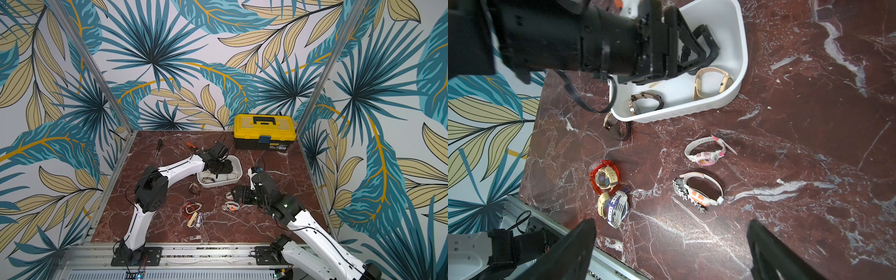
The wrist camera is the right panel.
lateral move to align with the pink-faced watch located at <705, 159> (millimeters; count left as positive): -58
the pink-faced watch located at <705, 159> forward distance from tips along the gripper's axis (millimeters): 151
